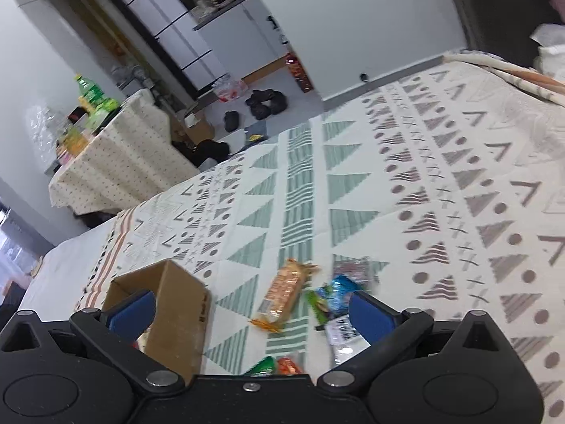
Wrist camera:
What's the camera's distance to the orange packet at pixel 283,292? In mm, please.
358 millimeters

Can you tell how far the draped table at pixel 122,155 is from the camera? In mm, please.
998 millimeters

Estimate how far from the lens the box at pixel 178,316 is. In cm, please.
36.9 centimeters

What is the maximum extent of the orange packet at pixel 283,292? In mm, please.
97 millimeters

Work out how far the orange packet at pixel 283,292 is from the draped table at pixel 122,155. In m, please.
0.876 meters

